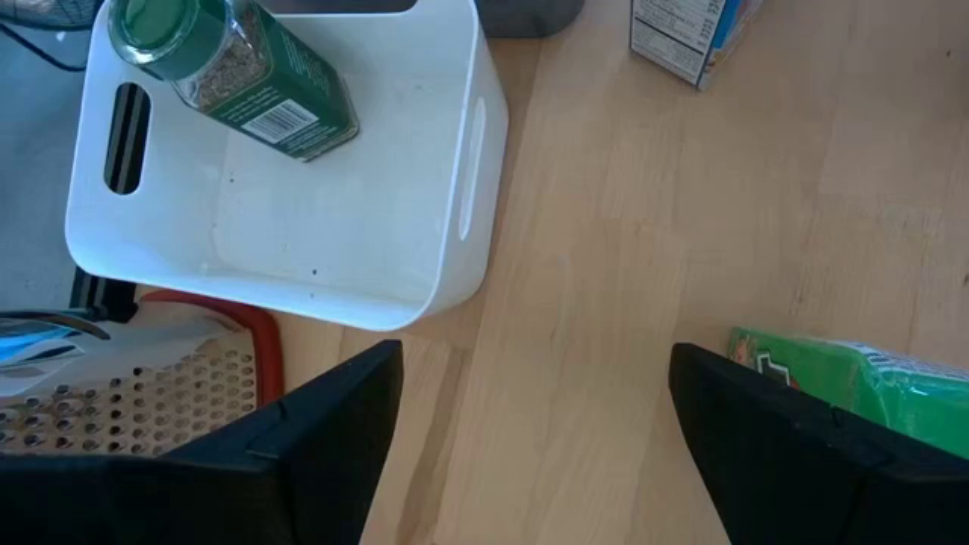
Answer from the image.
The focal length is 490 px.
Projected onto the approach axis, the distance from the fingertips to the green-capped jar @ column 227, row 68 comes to 118 millimeters.
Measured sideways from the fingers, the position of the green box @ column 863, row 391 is 74 millimeters right.
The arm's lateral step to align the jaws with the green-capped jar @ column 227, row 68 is 117 millimeters left.
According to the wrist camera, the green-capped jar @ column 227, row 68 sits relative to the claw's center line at 68 millimeters up.
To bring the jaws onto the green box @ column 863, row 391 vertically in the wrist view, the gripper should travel 6 millimeters down.
